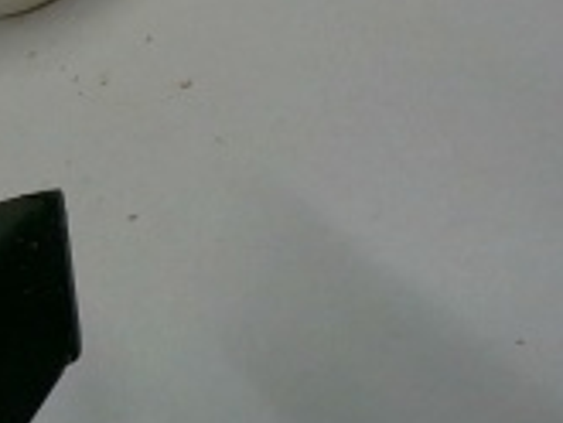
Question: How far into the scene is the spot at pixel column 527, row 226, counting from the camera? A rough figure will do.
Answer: 12 centimetres

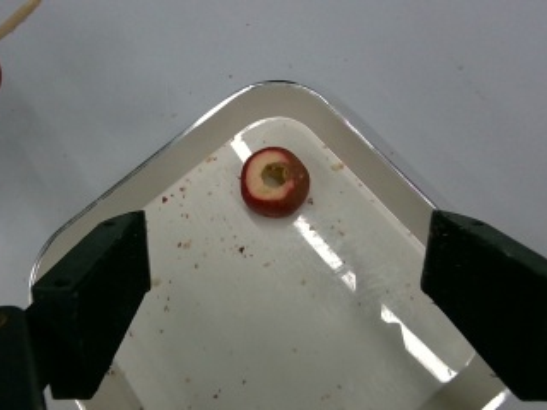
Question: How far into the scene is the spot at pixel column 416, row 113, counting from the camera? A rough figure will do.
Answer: 17 centimetres

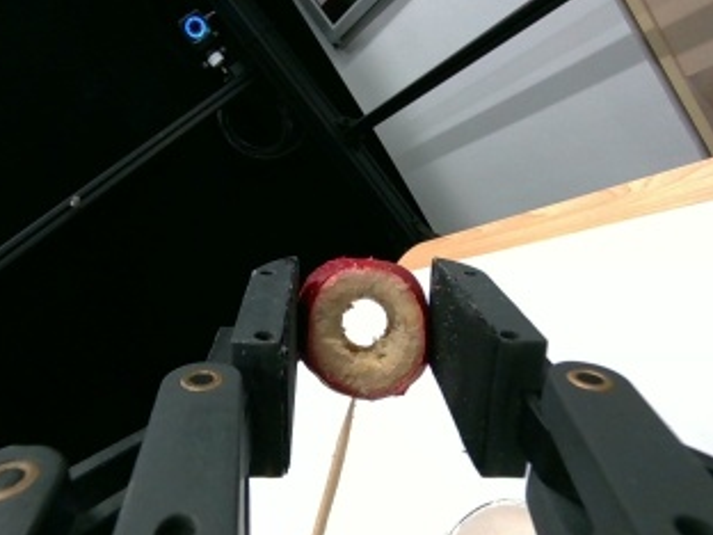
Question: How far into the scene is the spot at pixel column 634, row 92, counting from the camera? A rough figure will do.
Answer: 132 centimetres

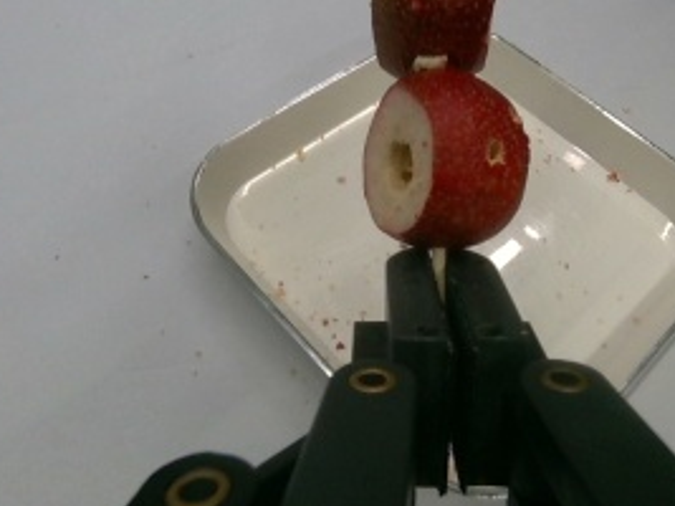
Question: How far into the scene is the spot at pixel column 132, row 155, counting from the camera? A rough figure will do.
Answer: 22 centimetres

